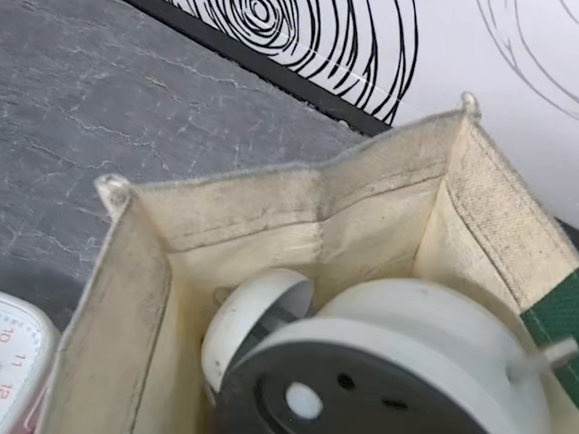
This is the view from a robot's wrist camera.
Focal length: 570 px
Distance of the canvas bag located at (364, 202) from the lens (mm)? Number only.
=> 206
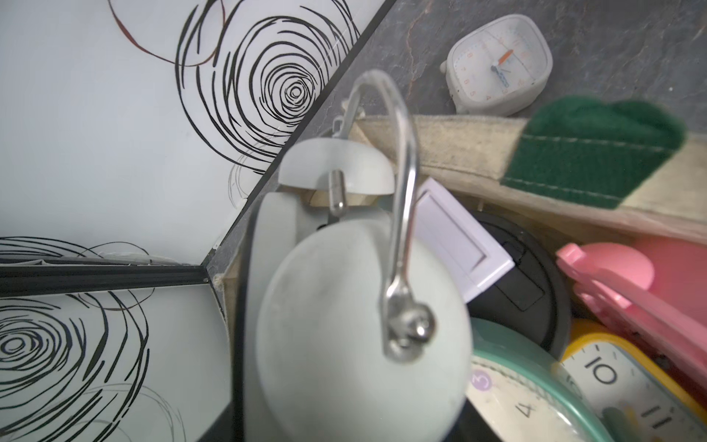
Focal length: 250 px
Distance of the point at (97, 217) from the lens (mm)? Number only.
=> 404
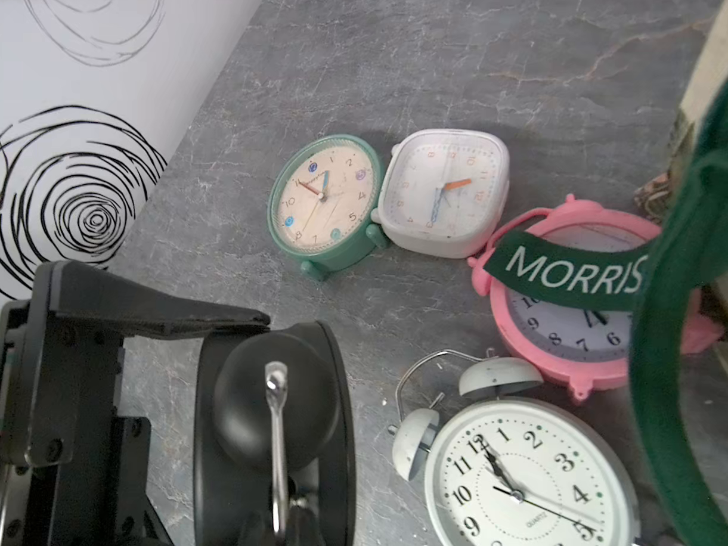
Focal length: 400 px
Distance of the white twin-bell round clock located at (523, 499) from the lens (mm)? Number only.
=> 249
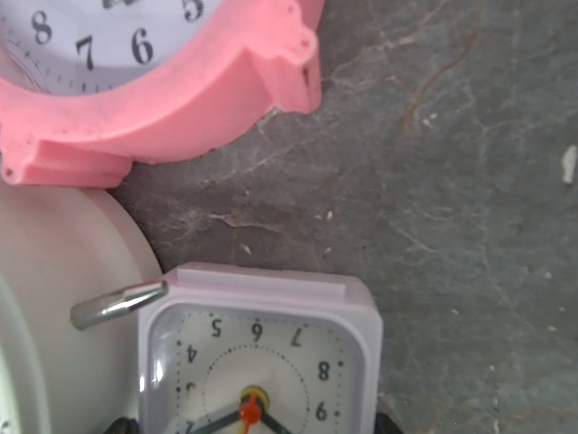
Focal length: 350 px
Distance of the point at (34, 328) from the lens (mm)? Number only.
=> 71
